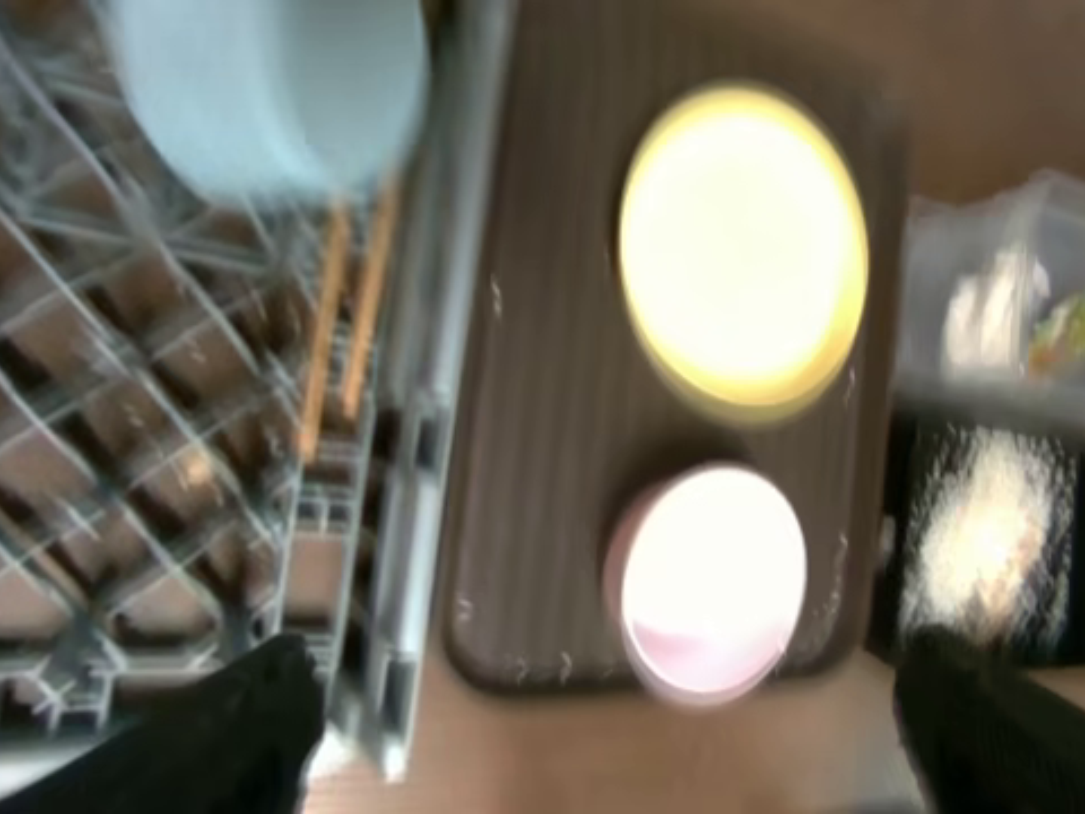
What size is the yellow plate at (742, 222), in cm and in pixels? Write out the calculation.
Physical size ≈ 20.3 cm
Edge pixels: (742, 84), (742, 419)
Size in the image = 419 − 84 = 335 px
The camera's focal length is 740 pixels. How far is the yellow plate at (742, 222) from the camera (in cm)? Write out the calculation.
Depth = focal length × physical size / size in the image = 740 × 20.3 / 335 = 44.8 cm
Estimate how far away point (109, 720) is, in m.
0.302
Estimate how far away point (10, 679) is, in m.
0.286
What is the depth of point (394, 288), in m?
0.328
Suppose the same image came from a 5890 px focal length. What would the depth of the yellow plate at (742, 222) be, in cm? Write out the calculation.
Depth = focal length × physical size / size in the image = 5890 × 20.3 / 335 = 356.9 cm
